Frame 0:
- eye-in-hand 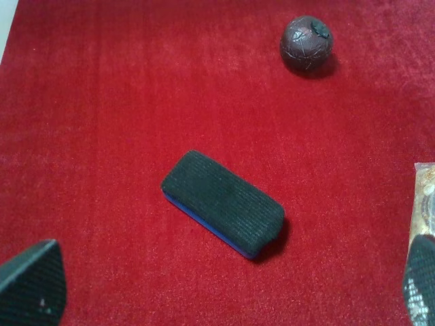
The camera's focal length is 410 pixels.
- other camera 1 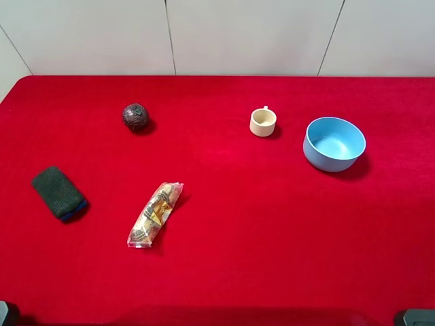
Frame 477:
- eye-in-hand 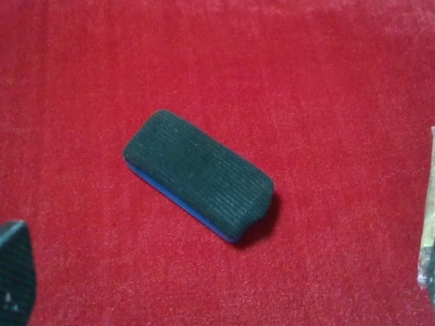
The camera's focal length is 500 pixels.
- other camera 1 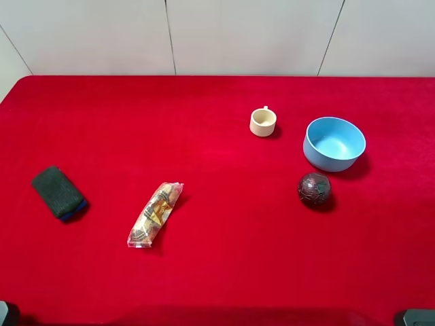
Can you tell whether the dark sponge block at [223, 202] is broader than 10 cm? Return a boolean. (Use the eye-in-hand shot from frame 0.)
false
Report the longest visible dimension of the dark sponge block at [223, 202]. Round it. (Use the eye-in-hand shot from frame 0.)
about 12 cm
